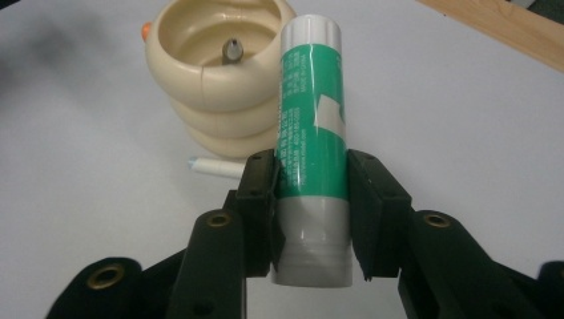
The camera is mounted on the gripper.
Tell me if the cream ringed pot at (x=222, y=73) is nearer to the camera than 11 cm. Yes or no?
No.
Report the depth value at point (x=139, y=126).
Looks like 26.8 cm.
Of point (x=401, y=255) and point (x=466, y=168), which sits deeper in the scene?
Point (x=466, y=168) lies farther out.
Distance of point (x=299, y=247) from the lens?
It's about 8.4 cm away.
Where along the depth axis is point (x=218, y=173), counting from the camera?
Looks like 23.4 cm.
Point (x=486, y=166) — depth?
23.1 cm.
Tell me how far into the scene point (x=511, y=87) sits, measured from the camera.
26.4 cm, roughly.
